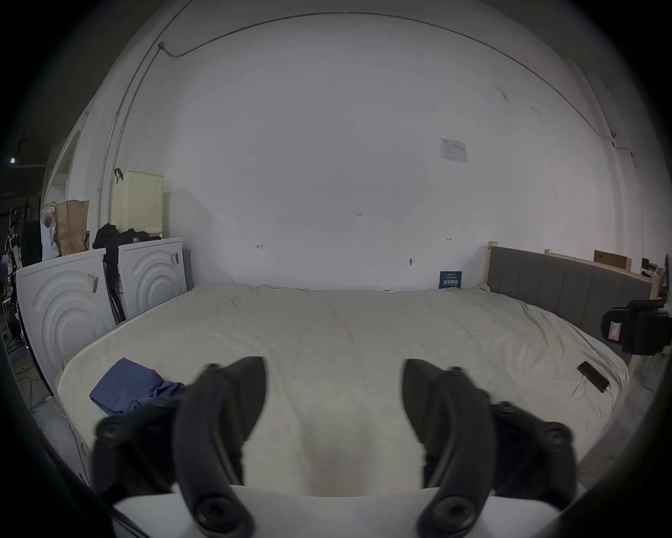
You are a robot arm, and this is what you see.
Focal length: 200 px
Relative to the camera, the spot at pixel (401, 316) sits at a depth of 79.3 centimeters.
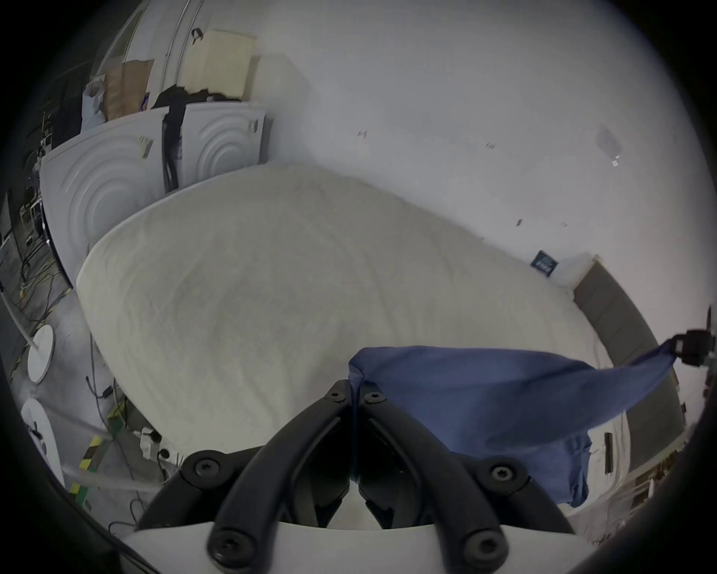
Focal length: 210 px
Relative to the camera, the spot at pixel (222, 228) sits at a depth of 43.7 centimeters.
